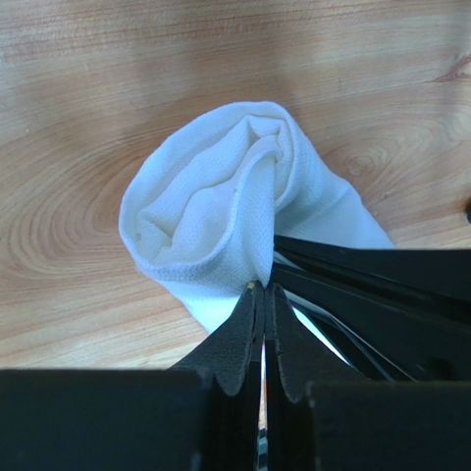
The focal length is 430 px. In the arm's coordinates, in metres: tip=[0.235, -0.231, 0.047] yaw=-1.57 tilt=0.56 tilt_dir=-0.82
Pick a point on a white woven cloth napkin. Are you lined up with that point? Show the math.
White woven cloth napkin: at (217, 206)
Spot straight below the gripper: (222, 234)
Offset right in the image ~ -0.012 m
Offset up in the image ~ 0.030 m
Image right, in the arm's axes = (cos(yaw), sin(yaw)) = (cos(-1.57), sin(-1.57)) = (0.001, -1.000)
Image up, in the arm's axes = (-sin(yaw), cos(yaw)) = (1.000, 0.001)
Move = offset right * image right + offset up * image up = -0.012 * (0.001, -1.000) + 0.030 * (1.000, 0.001) = (0.030, 0.012) m
Target = tip + move = (0.235, -0.231) + (0.030, 0.012) = (0.265, -0.219) m
Length of the move = sqrt(0.030**2 + 0.012**2) = 0.032 m
Lined up (within 0.02 m)? 0.032 >= 0.02, so no
